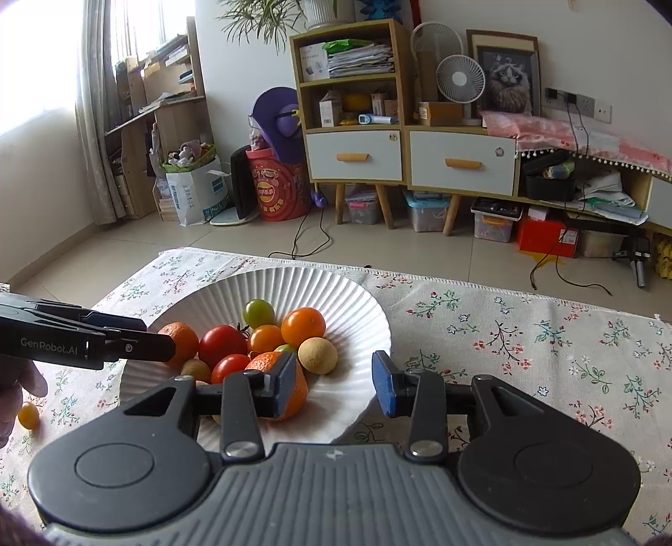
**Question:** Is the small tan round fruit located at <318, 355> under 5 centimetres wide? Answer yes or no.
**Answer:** yes

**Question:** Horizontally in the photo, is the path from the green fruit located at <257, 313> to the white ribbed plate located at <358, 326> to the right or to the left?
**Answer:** right

